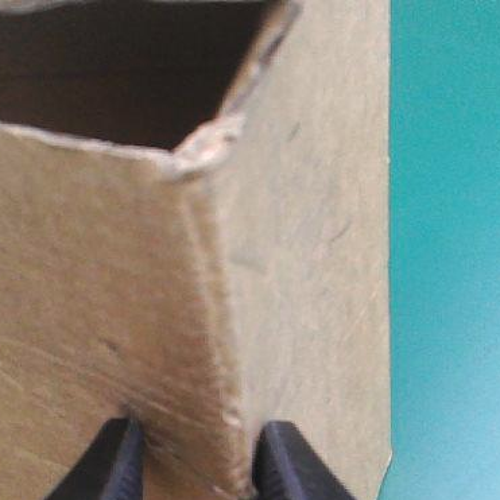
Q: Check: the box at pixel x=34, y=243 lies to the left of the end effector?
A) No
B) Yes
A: B)
